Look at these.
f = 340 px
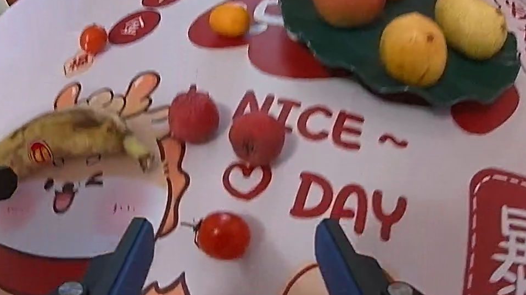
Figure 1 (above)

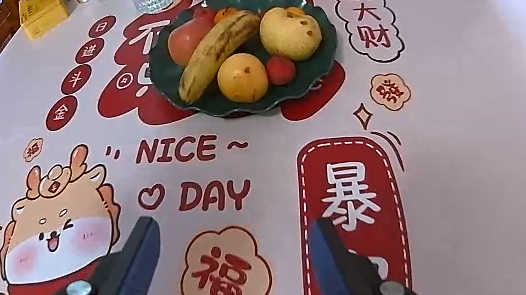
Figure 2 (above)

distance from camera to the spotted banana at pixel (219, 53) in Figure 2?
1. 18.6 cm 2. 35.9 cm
2

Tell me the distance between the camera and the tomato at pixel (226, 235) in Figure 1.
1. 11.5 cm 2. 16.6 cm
2

